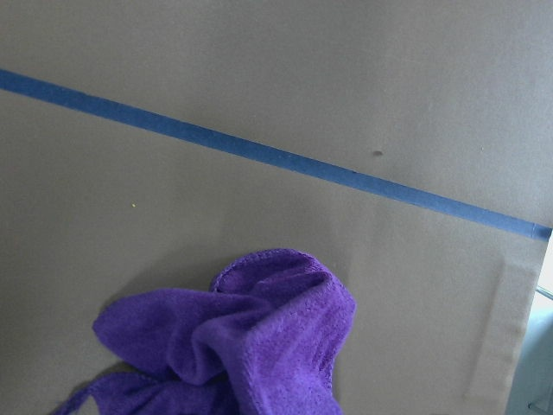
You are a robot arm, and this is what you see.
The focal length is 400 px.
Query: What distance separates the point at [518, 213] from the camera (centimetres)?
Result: I'd say 27.6 cm.
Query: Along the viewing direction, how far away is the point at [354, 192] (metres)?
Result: It's roughly 0.250 m from the lens.
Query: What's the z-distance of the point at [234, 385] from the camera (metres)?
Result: Roughly 0.161 m.
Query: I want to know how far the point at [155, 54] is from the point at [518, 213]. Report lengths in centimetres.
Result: The distance is about 25.6 cm.
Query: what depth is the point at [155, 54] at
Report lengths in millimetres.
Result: I'd say 220 mm.
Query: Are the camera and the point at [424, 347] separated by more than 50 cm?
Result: No
